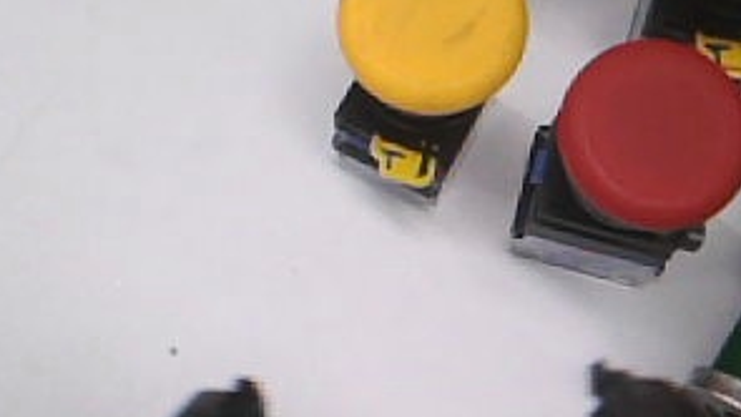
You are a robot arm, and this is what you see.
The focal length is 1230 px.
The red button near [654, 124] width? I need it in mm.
Roughly 37 mm
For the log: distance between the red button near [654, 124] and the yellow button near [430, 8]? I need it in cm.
Roughly 4.9 cm
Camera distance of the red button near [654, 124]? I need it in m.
Roughly 0.238 m
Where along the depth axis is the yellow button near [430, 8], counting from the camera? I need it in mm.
Roughly 243 mm
